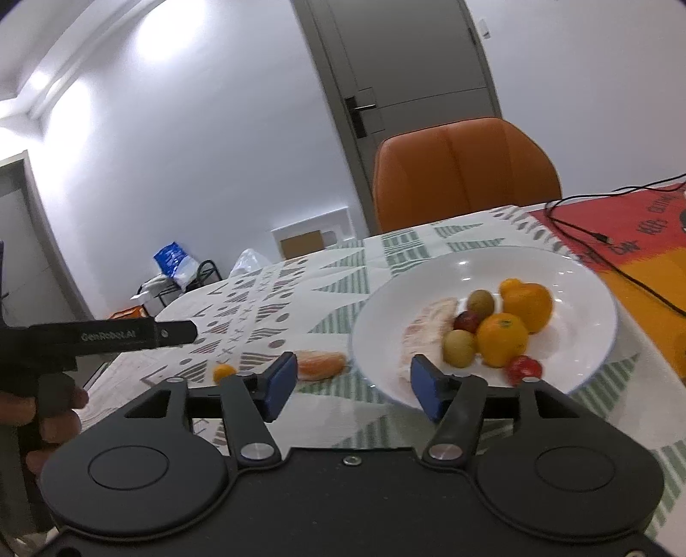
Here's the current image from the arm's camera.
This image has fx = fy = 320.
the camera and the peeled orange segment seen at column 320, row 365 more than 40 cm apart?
No.

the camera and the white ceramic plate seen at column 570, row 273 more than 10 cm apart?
Yes.

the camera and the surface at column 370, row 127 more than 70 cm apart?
Yes.

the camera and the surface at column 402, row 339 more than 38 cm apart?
No.

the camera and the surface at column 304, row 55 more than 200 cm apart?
No.

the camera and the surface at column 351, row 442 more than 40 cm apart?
No.

